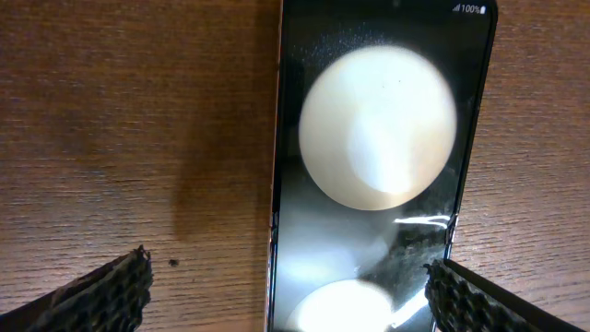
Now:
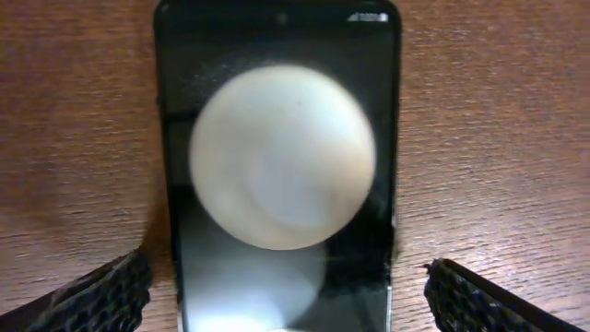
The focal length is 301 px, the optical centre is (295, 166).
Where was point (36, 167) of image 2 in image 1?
[155, 120]
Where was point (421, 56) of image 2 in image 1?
[502, 48]
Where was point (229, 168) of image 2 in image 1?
[330, 135]
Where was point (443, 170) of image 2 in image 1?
[505, 152]
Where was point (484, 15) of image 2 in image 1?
[564, 15]
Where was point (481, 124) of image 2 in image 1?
[543, 114]
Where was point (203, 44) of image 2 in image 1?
[323, 19]
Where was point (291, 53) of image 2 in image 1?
[399, 35]
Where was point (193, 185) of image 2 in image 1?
[297, 148]
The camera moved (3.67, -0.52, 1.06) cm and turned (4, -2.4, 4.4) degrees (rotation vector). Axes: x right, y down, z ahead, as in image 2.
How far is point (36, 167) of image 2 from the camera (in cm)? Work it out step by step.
Match in image 1: (155, 120)
Lens distortion: small
Without the rotation = (155, 120) rotated by (-4, 2.4, -4.4) degrees = (169, 152)
Disparity in x = 169 − 36 = 133 px
Pixels from centre = 169 − 295 = -126 px
Depth = (focal length × move right − pixels from centre × move ahead) / disparity = (301 × 3.67 − (-126) × 1.06) / 133 = (1104.67 − (-133.56)) / 133 = 1238.23 / 133 = 9.3 cm
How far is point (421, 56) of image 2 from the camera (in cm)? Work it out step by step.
Match in image 1: (502, 48)
Lens distortion: small
Without the rotation = (502, 48) rotated by (-4, 2.4, -4.4) degrees = (506, 53)
Disparity in x = 506 − 421 = 85 px
Pixels from centre = 506 − 295 = 211 px
Depth = (focal length × move right − pixels from centre × move ahead) / disparity = (301 × 3.67 − 211 × 1.06) / 85 = (1104.67 − 223.66) / 85 = 881.01 / 85 = 10.4 cm
